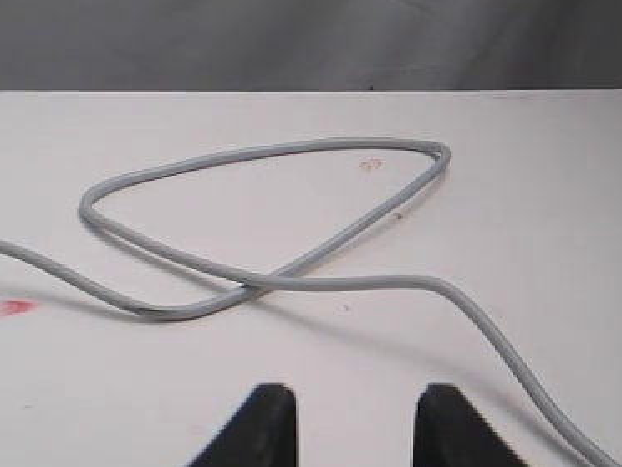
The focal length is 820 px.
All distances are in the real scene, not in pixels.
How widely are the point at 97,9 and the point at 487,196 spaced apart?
54.4 centimetres

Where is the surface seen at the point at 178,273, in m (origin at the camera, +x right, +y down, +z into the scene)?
(-0.073, 0.022, 0.458)

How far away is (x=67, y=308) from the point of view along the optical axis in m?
0.431

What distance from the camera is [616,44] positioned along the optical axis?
0.939 meters

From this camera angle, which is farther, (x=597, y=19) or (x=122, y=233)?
(x=597, y=19)

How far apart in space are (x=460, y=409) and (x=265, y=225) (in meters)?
0.397

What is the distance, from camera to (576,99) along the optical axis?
0.651 metres

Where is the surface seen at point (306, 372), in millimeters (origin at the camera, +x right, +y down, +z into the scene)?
(-2, 66, 389)

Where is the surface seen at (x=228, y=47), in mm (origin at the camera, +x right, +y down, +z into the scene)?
(-91, -205, 920)

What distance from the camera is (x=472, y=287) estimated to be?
44.5 cm

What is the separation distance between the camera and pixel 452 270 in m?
0.459

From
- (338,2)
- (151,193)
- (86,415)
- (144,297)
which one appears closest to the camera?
(86,415)

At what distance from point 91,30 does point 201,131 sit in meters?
0.363

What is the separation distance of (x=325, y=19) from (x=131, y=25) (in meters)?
0.209

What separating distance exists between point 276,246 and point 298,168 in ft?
0.314

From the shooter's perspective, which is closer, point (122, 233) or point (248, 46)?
point (122, 233)

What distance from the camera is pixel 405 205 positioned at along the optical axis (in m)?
0.519

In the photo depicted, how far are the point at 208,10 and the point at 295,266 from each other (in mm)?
521

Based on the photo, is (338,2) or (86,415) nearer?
(86,415)

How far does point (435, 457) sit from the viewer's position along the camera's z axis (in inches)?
3.75

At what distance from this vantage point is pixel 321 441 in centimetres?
35.2

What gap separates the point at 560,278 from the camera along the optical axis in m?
0.450

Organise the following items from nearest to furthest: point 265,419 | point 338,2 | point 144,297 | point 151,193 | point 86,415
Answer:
point 265,419, point 86,415, point 144,297, point 151,193, point 338,2
